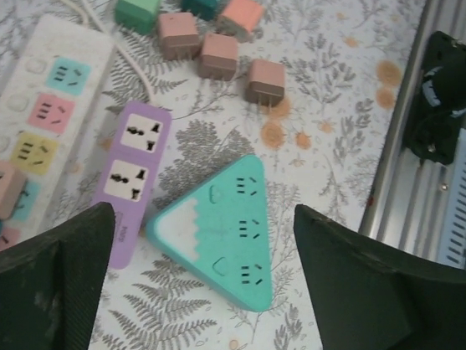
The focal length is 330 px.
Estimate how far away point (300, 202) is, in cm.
36.9
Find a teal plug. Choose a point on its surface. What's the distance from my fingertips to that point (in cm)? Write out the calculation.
Where the fingertips would meet: pixel (202, 210), depth ≈ 14.9 cm
Teal plug: pixel (213, 230), depth ≈ 29.9 cm
Forward = object depth - fingertip depth = 29.9 - 14.9 = 15.0 cm
Right of the fingertips ≈ 1.1 cm
Down from the fingertips ≈ 3.7 cm
Distance = √(forward² + right² + down²) = √(15.0² + 1.1² + 3.7²) = 15.5 cm
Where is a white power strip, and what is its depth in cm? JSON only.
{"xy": [40, 113], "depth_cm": 30.5}
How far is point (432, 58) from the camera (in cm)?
45.5
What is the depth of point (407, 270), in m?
0.072
